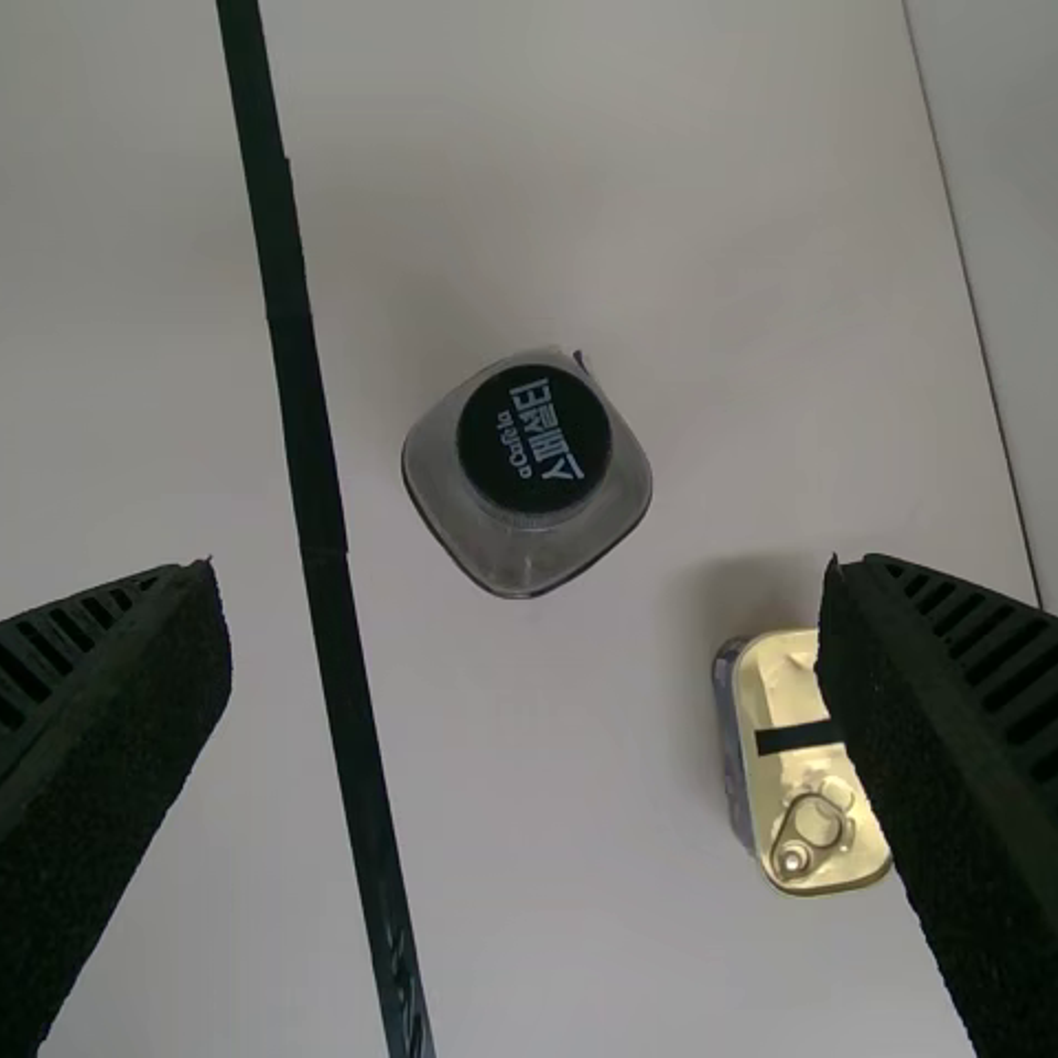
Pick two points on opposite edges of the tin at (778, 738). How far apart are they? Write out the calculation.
Real span ~ 9.9 cm
Edges: (746, 641), (828, 891)
Span in the image = sqrt((828 - 746)**2 + (891 - 641)**2) = 263 px
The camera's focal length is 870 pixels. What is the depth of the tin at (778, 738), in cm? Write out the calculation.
Distance = focal length * real span / span in the image = 870 * 9.9 / 263 = 32.7 cm
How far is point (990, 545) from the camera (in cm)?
39.6
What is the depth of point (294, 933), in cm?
34.9
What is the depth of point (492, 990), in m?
0.354
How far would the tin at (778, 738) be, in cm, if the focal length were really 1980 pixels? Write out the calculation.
Distance = focal length * real span / span in the image = 1980 * 9.9 / 263 = 74.5 cm
